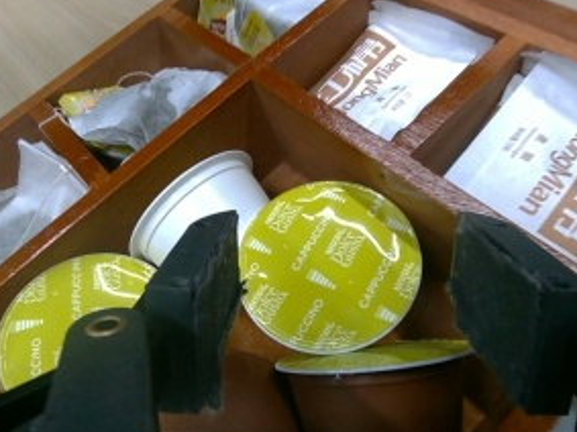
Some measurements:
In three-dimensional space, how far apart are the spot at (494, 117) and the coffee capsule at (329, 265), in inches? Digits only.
2.7

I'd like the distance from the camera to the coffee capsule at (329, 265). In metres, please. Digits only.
0.125

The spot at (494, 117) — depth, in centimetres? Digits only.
13.2

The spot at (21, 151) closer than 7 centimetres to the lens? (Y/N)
N.

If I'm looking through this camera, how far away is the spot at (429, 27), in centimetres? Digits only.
15.6

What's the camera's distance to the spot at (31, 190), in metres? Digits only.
0.168

